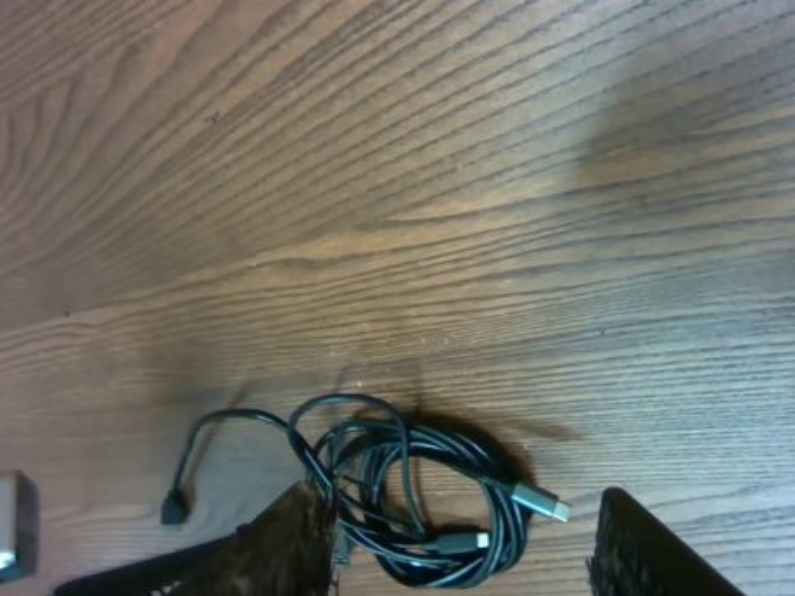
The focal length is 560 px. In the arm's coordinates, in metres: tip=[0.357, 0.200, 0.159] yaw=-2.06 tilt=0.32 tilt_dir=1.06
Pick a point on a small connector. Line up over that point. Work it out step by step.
Small connector: at (533, 498)
Where the gripper would land: (598, 238)
Offset right in the picture ≈ -0.020 m
Offset up in the picture ≈ -0.142 m
Picture right, in the arm's axes = (cos(yaw), sin(yaw)) = (cos(-2.06), sin(-2.06)) = (-0.470, -0.883)
Picture up, in the arm's axes = (-sin(yaw), cos(yaw)) = (0.883, -0.470)
Move = offset right × picture right + offset up × picture up = -0.020 × (-0.470, -0.883) + (-0.142) × (0.883, -0.470) = (-0.116, 0.084) m
New position = tip + move = (0.357, 0.200) + (-0.116, 0.084) = (0.241, 0.284) m
Length of the move = √((-0.116)² + 0.084²) = 0.143 m
Already lined up (within 0.02 m)? 0.143 ≥ 0.02, so no
